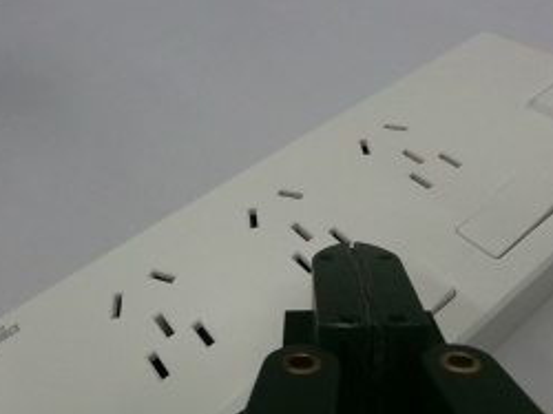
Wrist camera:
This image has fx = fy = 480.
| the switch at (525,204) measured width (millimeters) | 14 |
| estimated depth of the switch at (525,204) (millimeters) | 129 |
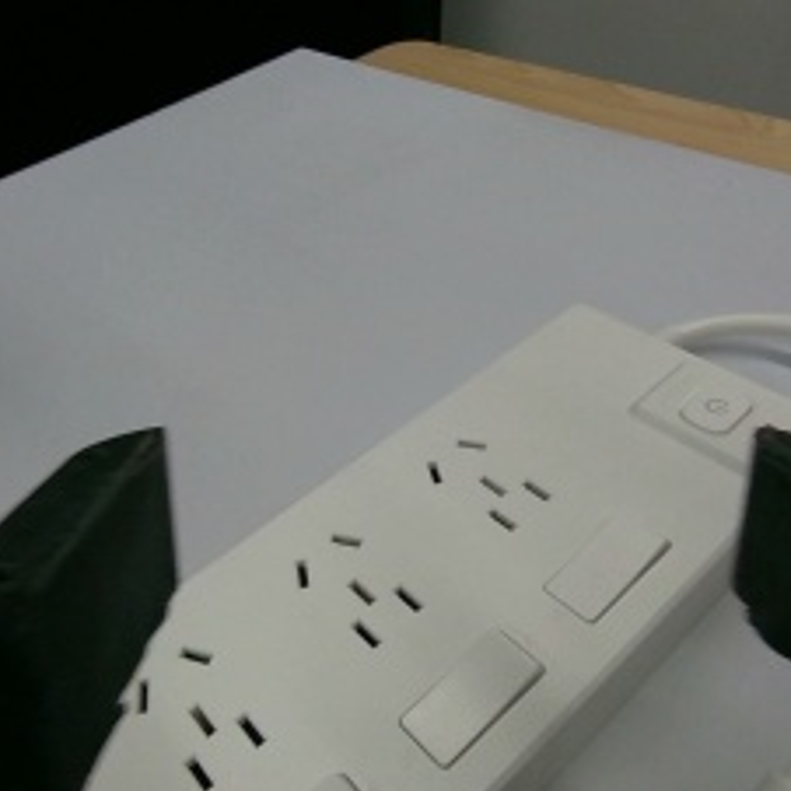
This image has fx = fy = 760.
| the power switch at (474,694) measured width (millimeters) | 13 |
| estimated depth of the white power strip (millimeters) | 163 |
